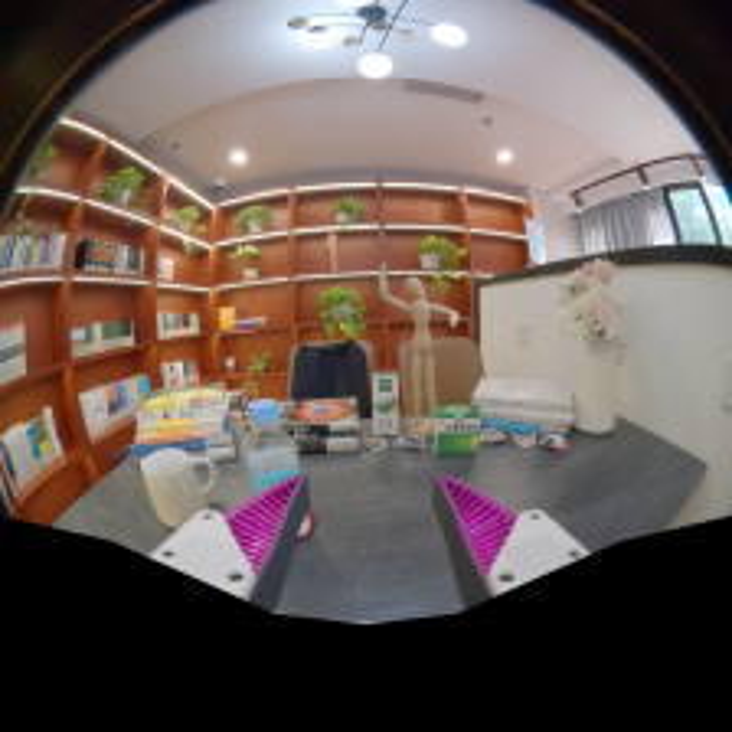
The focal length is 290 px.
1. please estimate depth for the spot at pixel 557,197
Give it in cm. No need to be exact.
From where the picture was taken, the spot at pixel 557,197 is about 203 cm away.
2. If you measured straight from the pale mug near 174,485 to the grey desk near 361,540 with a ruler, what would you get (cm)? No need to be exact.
The grey desk near 361,540 lies at a distance from the pale mug near 174,485 of about 24 cm.
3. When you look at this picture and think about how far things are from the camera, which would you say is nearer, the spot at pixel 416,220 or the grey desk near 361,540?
Depth-wise, of the spot at pixel 416,220 and the grey desk near 361,540, the nearer is the grey desk near 361,540.
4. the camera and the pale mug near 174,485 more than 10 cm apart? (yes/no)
yes
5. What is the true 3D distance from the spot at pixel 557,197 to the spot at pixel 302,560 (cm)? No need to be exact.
The real-world distance between the spot at pixel 557,197 and the spot at pixel 302,560 is approximately 330 cm.
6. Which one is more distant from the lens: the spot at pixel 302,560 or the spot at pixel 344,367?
From the camera's viewpoint, the farther of the spot at pixel 302,560 and the spot at pixel 344,367 is the spot at pixel 344,367.
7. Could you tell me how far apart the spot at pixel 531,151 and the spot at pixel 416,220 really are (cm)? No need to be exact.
The real-world distance between the spot at pixel 531,151 and the spot at pixel 416,220 is approximately 133 cm.
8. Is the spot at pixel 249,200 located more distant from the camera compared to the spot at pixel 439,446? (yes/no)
yes
